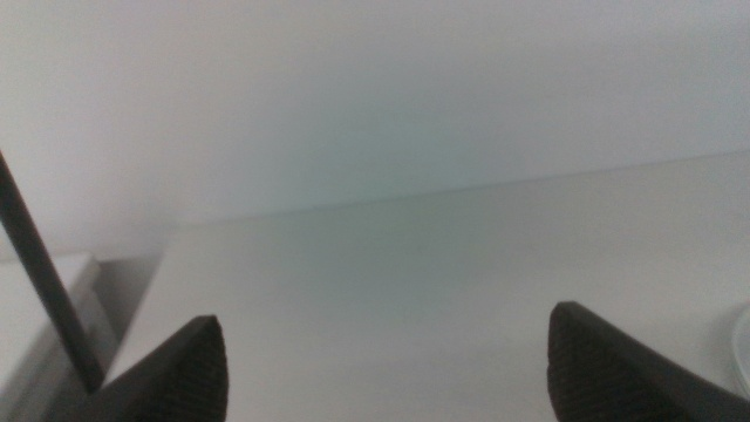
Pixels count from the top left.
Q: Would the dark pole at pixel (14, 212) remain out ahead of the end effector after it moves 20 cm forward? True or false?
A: True
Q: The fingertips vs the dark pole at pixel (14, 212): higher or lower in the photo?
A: Lower
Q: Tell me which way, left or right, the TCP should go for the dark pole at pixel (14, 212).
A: Left
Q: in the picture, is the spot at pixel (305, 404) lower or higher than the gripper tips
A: Lower
